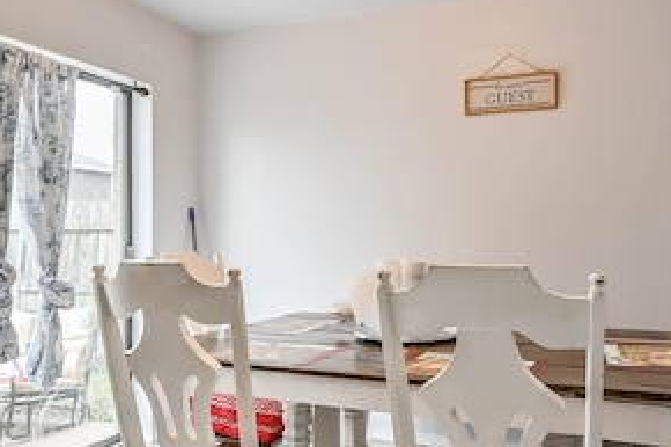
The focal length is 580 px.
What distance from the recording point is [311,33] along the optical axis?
3555 millimetres

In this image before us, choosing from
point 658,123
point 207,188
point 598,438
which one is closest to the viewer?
point 598,438

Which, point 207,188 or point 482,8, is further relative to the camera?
point 207,188

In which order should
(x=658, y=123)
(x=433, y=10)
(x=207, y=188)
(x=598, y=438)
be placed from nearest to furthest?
(x=598, y=438)
(x=658, y=123)
(x=433, y=10)
(x=207, y=188)

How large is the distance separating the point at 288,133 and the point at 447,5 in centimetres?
120

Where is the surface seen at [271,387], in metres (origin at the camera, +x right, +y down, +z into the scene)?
(-0.17, 0.48, 1.72)

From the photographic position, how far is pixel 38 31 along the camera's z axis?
2868 mm

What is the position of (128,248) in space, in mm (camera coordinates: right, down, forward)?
(-1166, 148, 3539)

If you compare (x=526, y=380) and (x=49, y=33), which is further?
(x=49, y=33)

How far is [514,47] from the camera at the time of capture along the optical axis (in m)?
3.00

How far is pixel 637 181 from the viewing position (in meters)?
2.73

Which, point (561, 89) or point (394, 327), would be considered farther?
point (561, 89)

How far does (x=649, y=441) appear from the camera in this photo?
1282mm

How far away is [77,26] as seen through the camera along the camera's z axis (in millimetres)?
3066

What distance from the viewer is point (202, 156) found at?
12.8 ft

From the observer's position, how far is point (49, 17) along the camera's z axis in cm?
292

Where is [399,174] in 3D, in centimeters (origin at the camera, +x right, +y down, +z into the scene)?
(38, -28, 329)

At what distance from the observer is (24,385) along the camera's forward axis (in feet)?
9.67

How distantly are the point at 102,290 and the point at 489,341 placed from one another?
3.21 ft

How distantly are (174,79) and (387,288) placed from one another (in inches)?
115

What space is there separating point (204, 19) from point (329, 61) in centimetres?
80

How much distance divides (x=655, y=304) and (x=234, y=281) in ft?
7.31

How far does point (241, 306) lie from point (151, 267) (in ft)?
0.83
